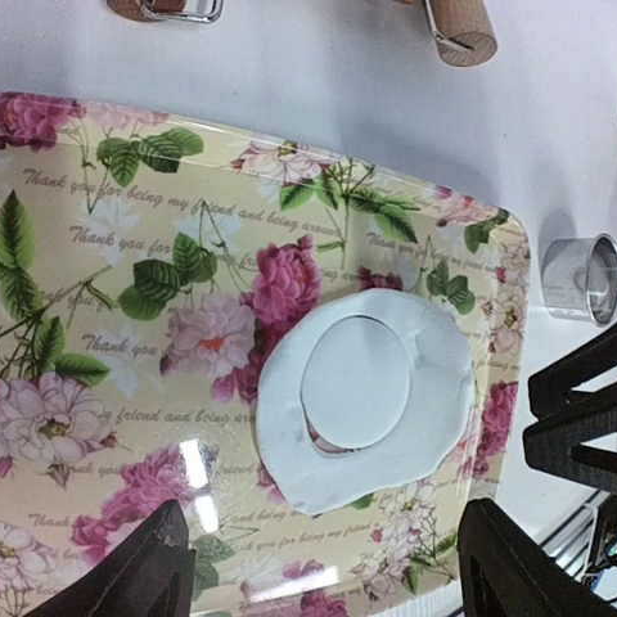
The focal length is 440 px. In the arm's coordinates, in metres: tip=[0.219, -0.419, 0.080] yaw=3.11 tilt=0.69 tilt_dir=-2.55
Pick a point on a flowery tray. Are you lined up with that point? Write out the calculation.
Flowery tray: pixel (127, 256)
Where the gripper would land if it went straight down: (223, 431)
Gap right in the picture ~ -0.032 m
Gap up in the picture ~ 0.064 m
Picture right, in the arm's axes = (cos(yaw), sin(yaw)) = (cos(3.11), sin(3.11)) = (-1.000, 0.032)
Picture up, in the arm's axes = (-sin(yaw), cos(yaw)) = (-0.032, -1.000)
Move = gap right * picture right + gap up * picture up = -0.032 * (-1.000, 0.032) + 0.064 * (-0.032, -1.000) = (0.030, -0.065) m
New position = tip + move = (0.219, -0.419) + (0.030, -0.065) = (0.249, -0.484) m
Distance to move = sqrt(0.030**2 + (-0.065)**2) = 0.072 m
Lined up (within 0.02 m)? 0.072 >= 0.02, so no
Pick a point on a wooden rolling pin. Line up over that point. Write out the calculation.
Wooden rolling pin: pixel (462, 19)
Where the gripper would land if it went straight down: (223, 431)
Gap right in the picture ~ 0.099 m
Gap up in the picture ~ 0.178 m
Picture right, in the arm's axes = (cos(yaw), sin(yaw)) = (cos(3.11), sin(3.11)) = (-1.000, 0.032)
Picture up, in the arm's axes = (-sin(yaw), cos(yaw)) = (-0.032, -1.000)
Move = gap right * picture right + gap up * picture up = 0.099 * (-1.000, 0.032) + 0.178 * (-0.032, -1.000) = (-0.105, -0.175) m
New position = tip + move = (0.219, -0.419) + (-0.105, -0.175) = (0.114, -0.594) m
Distance to move = sqrt((-0.105)**2 + (-0.175)**2) = 0.204 m
Lined up to begin with (within 0.02 m)? 0.204 >= 0.02, so no
